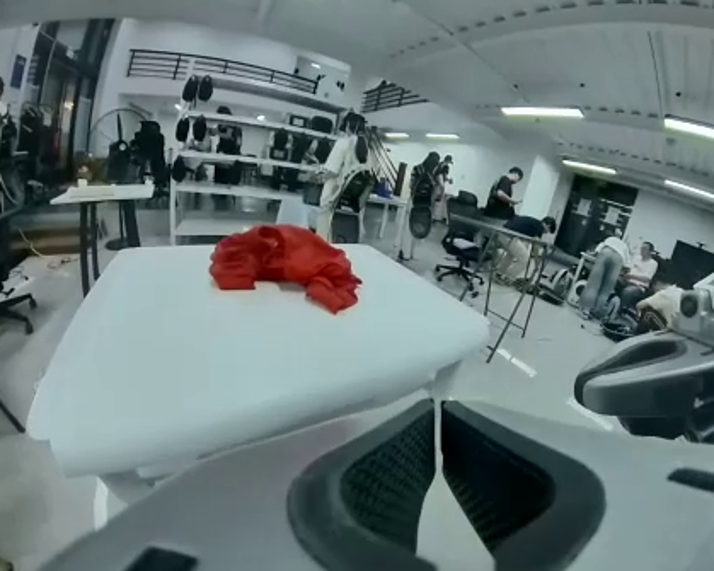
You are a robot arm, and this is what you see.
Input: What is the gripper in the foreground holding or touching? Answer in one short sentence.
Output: The gripper isn't holding anything.
Input: Relative to the camera, is the spot at pixel x=626, y=357 nearer than the white table at x=208, y=358? Return JSON.
Output: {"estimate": true}
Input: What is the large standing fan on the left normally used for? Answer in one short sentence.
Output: It is used to move air and cool the room.
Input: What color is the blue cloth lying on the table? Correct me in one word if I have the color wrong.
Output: Red
